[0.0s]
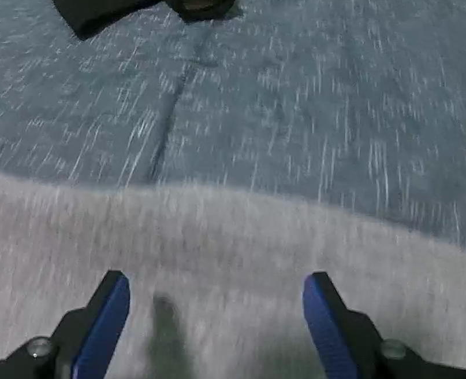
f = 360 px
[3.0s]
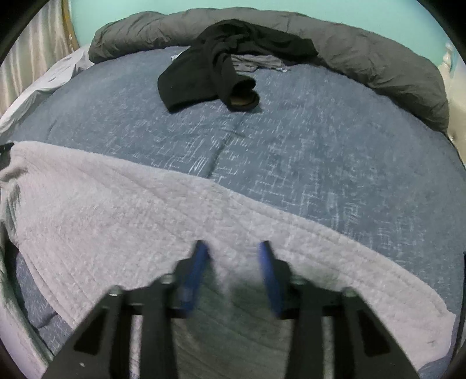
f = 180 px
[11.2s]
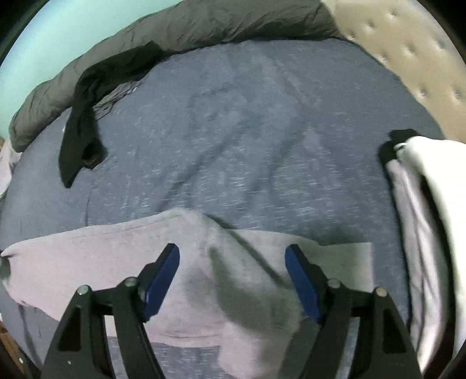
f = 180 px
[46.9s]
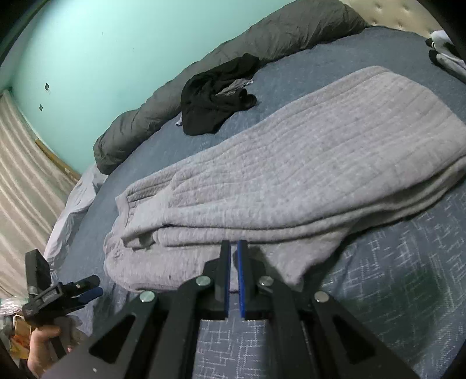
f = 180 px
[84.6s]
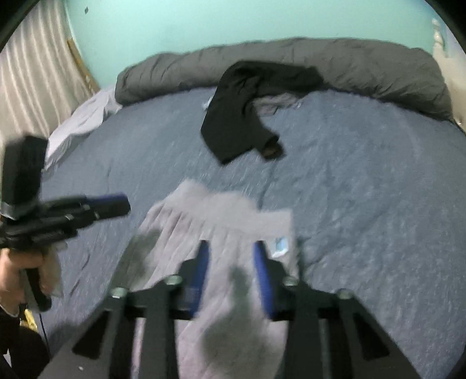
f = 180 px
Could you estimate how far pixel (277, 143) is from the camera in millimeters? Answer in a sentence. It's 359 mm away.
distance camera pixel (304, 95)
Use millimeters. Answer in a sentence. That's 565 mm.
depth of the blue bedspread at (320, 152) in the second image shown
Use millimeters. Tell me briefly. 197 mm or so.
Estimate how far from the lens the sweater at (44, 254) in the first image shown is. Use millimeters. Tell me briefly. Somewhere near 147 mm.
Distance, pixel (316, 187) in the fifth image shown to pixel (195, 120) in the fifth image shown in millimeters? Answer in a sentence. They're about 420 mm apart.
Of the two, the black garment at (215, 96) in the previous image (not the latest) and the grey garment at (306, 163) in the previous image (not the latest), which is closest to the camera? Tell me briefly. Going with the grey garment.
